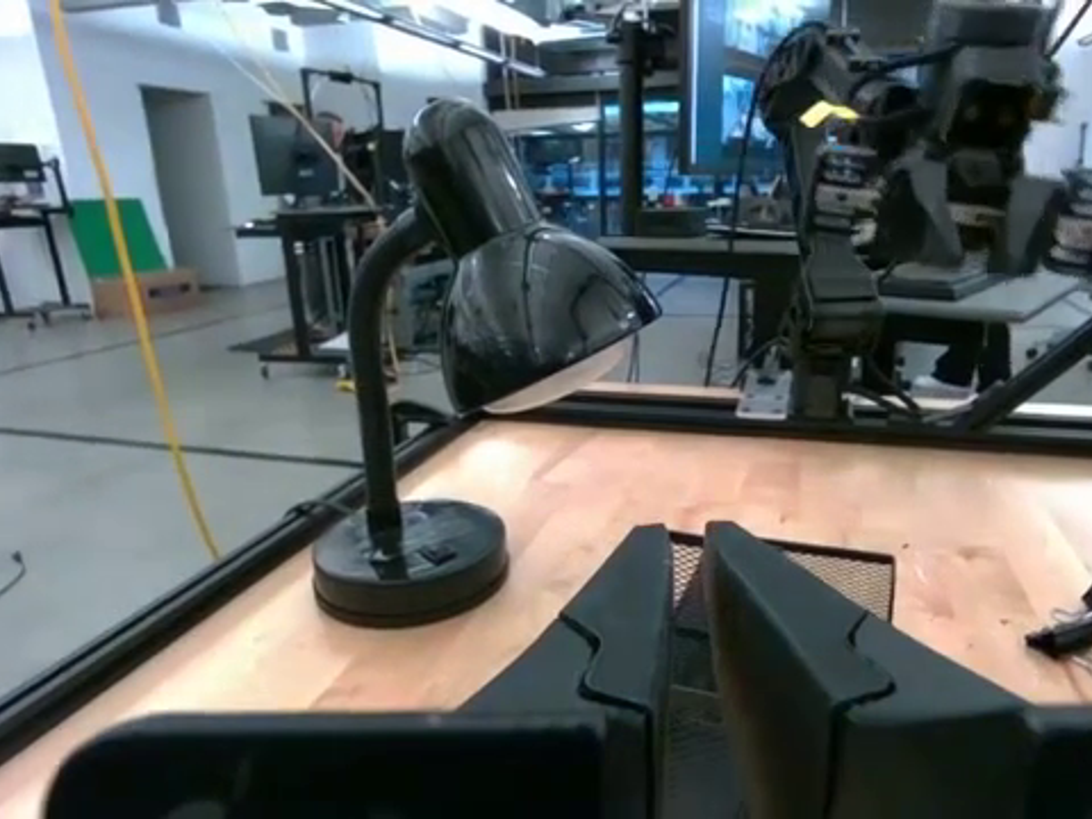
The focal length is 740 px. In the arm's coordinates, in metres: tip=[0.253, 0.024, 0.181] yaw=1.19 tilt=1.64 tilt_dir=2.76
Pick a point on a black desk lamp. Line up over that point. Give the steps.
Black desk lamp: pixel (547, 308)
Where the gripper would land: below the picture
Gap right in the picture ≈ -0.042 m
Gap up in the picture ≈ 0.259 m
Picture right, in the arm's axes = (cos(yaw), sin(yaw)) = (cos(1.19), sin(1.19)) = (0.372, 0.928)
Picture up, in the arm's axes = (-sin(yaw), cos(yaw)) = (-0.928, 0.372)
Move = gap right * picture right + gap up * picture up = -0.042 * (0.372, 0.928) + 0.259 * (-0.928, 0.372) = (-0.256, 0.057) m
New position = tip + move = (0.253, 0.024) + (-0.256, 0.057) = (-0.003, 0.081) m
Length of the move = sqrt((-0.256)^2 + 0.057^2) = 0.262 m
Lined up already (within 0.02 m)? 0.262 >= 0.02, so no
